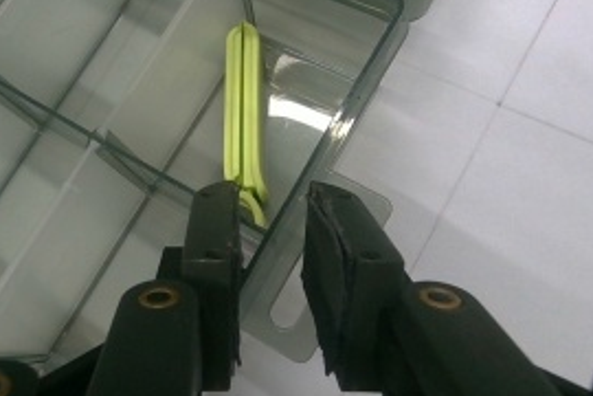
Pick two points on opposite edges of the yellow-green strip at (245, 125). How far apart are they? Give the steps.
Actual size ~ 1.0 cm
Opposite edges: (225, 125), (260, 125)
Size in the image = 260 - 225 = 35 px
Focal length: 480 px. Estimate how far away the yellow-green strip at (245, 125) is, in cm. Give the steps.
Depth = focal length * actual size / size in the image = 480 * 1.0 / 35 = 13.7 cm
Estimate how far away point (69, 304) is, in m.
0.143
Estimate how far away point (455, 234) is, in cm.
13.5
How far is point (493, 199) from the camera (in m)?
0.136
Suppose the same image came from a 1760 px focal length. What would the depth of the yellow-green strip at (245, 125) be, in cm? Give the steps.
Depth = focal length * actual size / size in the image = 1760 * 1.0 / 35 = 50.3 cm
